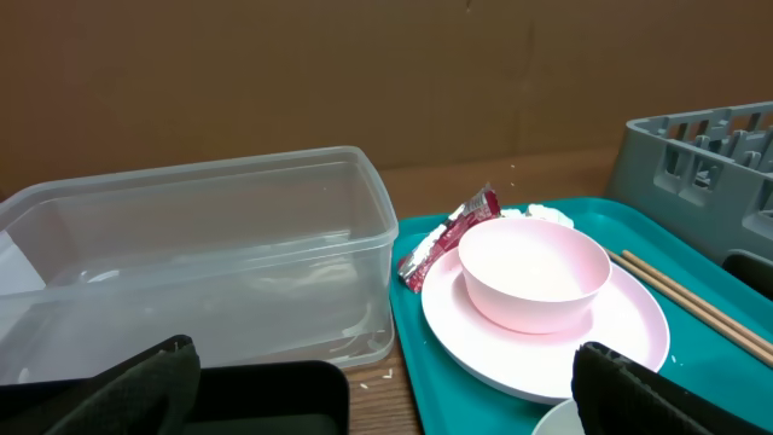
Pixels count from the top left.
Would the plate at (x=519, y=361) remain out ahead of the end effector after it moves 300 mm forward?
No.

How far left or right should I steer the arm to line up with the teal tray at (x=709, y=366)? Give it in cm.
Right 23.4 cm.

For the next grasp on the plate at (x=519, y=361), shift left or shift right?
Right.

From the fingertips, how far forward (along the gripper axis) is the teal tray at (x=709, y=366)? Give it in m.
0.136 m.

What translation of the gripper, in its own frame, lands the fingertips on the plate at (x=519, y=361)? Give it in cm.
Right 9.7 cm, down 14.7 cm, forward 13.9 cm.

